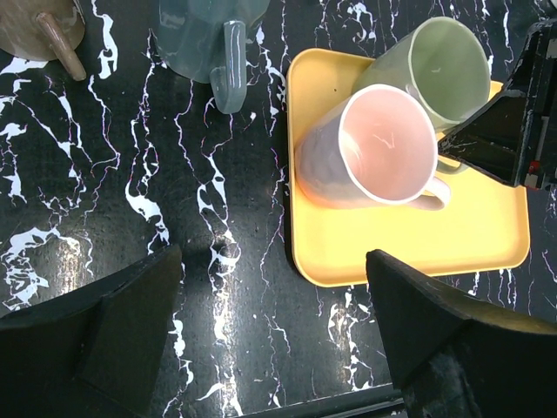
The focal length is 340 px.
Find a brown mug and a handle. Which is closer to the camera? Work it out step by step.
Brown mug: pixel (39, 30), depth ≈ 21.5 cm
Handle: pixel (229, 83), depth ≈ 23.7 cm
Depths: 21.5 < 23.7
Closer: brown mug
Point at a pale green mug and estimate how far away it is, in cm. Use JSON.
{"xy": [438, 63], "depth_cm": 30.1}
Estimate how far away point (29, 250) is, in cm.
23.6
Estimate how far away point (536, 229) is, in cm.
42.8
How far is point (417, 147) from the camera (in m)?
0.266
